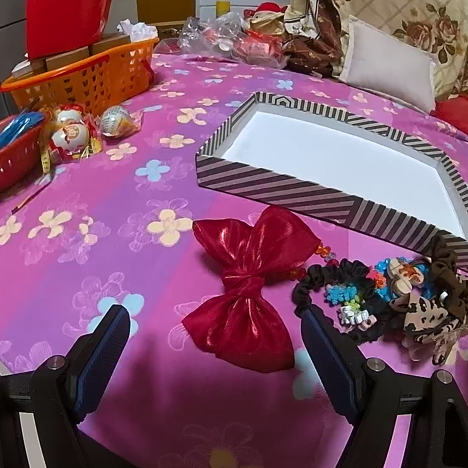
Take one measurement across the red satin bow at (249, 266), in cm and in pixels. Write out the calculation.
Actual size ≈ 9.9 cm
Edge pixels: (229, 363), (260, 214)
Size in pixels = √((260 - 229)² + (363 - 214)²) = 152 px
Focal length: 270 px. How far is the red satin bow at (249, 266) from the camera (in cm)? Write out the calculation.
Depth = focal length × actual size / size in pixels = 270 × 9.9 / 152 = 17.6 cm
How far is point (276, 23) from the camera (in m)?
0.764
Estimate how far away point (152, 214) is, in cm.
23.5
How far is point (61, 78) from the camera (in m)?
0.283
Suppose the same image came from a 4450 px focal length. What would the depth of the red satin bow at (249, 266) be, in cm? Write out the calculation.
Depth = focal length × actual size / size in pixels = 4450 × 9.9 / 152 = 289.8 cm
